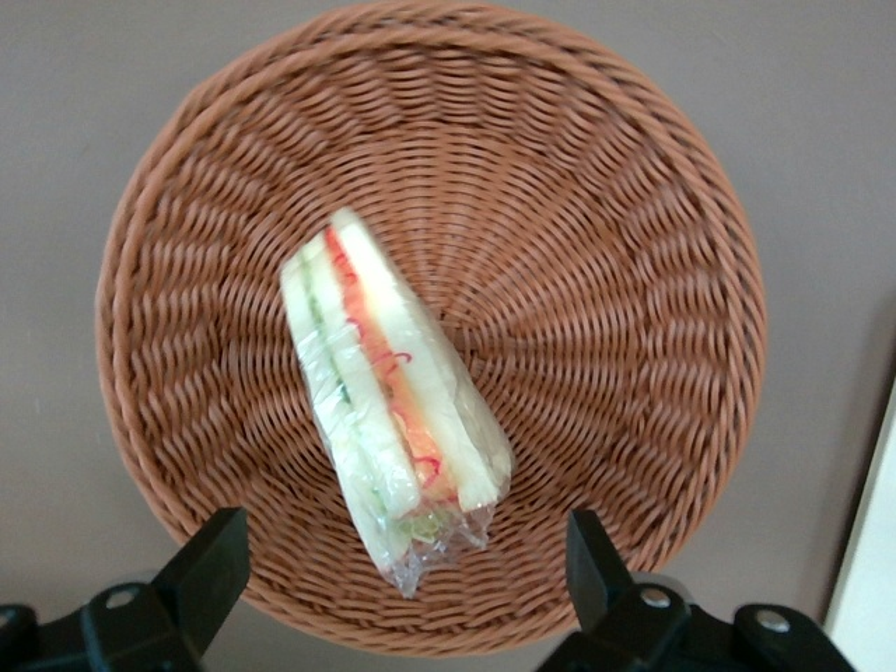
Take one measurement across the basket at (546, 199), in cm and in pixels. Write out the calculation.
Real size: about 29.0 cm
Edges: (155, 514), (701, 139)
Size in pixels = sqrt((701 - 155)^2 + (514 - 139)^2) = 662 px
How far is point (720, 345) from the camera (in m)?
0.239
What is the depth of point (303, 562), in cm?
27.6
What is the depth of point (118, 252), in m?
0.228
